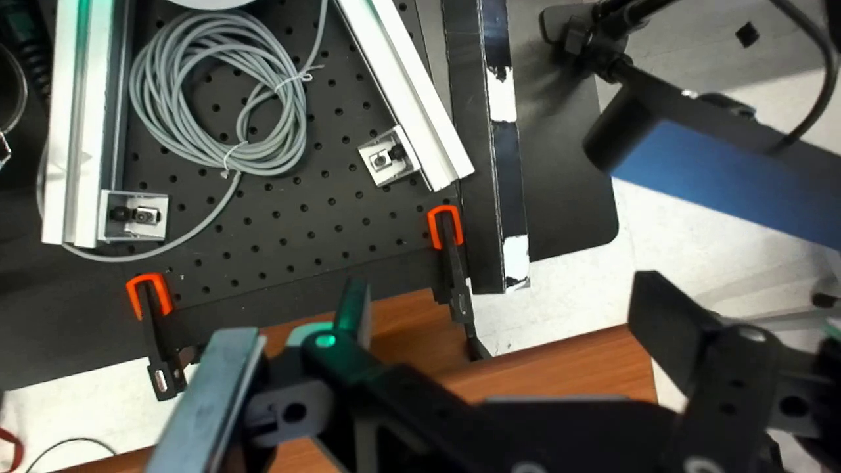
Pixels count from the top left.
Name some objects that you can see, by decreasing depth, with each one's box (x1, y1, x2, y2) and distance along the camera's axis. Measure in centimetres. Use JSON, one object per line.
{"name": "black metal bar", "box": [442, 0, 529, 294], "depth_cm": 45.0}
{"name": "orange and black clamp", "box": [427, 205, 491, 361], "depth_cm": 44.0}
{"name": "silver metal bracket", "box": [359, 125, 421, 187], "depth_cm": 43.3}
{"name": "orange and black clamp", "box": [126, 273, 187, 401], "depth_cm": 42.8}
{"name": "coiled gray cable", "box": [64, 0, 328, 263], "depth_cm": 41.2}
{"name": "silver metal bracket", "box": [97, 191, 170, 243], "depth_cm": 41.1}
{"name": "silver aluminum profile", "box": [336, 0, 474, 191], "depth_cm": 40.9}
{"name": "silver aluminum profile", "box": [42, 0, 135, 248], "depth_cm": 39.4}

